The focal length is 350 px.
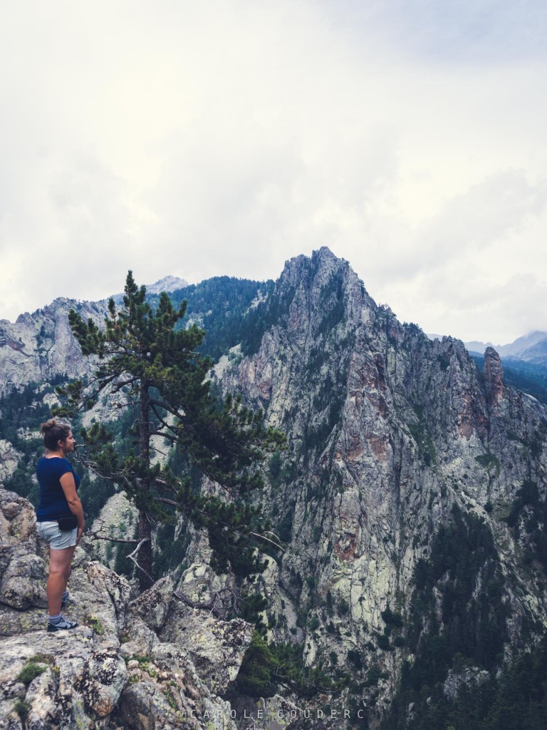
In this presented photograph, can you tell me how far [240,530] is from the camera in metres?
18.5

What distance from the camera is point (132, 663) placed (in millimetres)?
9805

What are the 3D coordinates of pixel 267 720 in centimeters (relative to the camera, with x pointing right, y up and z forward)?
(-28, -1648, 1647)

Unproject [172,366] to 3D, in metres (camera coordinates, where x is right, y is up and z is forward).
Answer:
(-5.43, -0.06, 19.12)

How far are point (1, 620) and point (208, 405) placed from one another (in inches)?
469

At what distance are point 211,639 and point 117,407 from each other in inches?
435

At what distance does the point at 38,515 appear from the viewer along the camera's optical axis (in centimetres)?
895

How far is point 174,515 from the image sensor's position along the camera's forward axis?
60.0 ft

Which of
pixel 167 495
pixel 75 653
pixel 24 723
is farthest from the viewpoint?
pixel 167 495

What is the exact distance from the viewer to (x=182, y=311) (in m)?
20.7

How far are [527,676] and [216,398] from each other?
93513 mm

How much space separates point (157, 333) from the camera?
19.0 meters

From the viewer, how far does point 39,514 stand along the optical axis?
29.6ft

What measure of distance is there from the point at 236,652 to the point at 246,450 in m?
8.86

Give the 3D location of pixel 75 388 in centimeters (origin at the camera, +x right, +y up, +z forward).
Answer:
(-982, -118, 1756)

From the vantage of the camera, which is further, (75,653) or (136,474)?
(136,474)

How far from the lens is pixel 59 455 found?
9.24m

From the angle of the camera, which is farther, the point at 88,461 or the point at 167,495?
the point at 167,495

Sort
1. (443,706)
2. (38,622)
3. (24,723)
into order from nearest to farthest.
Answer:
(24,723) < (38,622) < (443,706)

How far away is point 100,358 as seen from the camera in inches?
737

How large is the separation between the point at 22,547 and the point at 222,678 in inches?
343

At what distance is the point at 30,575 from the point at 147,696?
514cm
